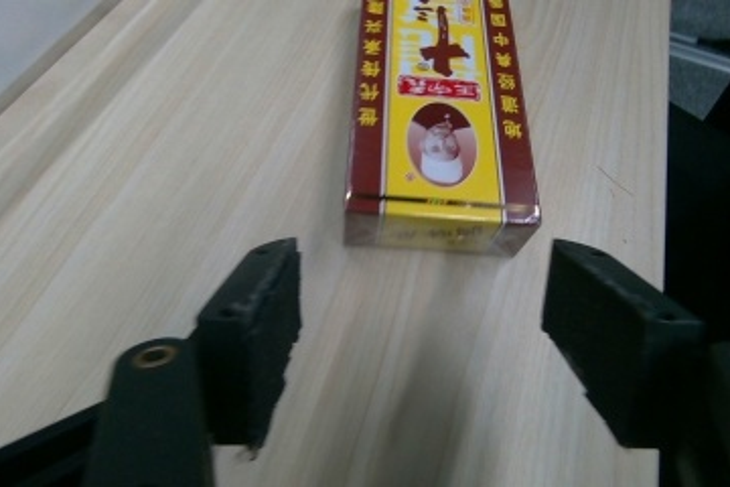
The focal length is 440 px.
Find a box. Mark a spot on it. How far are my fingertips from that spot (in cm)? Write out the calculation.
Where the fingertips would meet: at (422, 273), depth: about 11.4 cm
Box: at (441, 171), depth: about 13.3 cm
Ahead = object depth - fingertip depth = 13.3 - 11.4 = 1.9 cm
Right of the fingertips: about 0.7 cm
Down from the fingertips: about -2.9 cm
Straight-line distance = sqrt(ahead^2 + right^2 + down^2) = sqrt(1.9^2 + 0.7^2 + (-2.9)^2) = 3.5 cm
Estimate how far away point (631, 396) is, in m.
0.071
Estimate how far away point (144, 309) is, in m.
0.133
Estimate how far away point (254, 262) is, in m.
0.086
